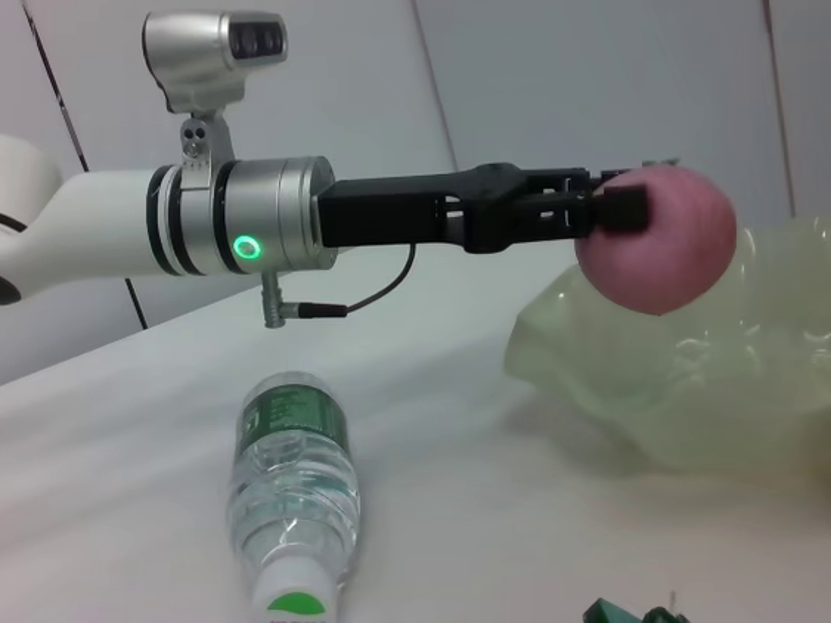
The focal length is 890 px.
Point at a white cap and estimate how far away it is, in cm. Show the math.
Pixel: (294, 589)
Endpoints: (254, 589), (337, 589)
Apparent span = 337 - 254 = 83 px
True span ≈ 3.1 cm
Distance from the camera = focal length · true span / apparent span = 890 · 3.1 / 83 = 33.2 cm
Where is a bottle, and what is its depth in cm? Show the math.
Pixel: (294, 486)
Endpoints: (230, 497), (359, 497)
Apparent span = 359 - 230 = 129 px
True span ≈ 5.6 cm
Distance from the camera = focal length · true span / apparent span = 890 · 5.6 / 129 = 38.6 cm
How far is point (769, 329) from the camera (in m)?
0.496
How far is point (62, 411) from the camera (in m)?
0.685
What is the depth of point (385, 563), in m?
0.400
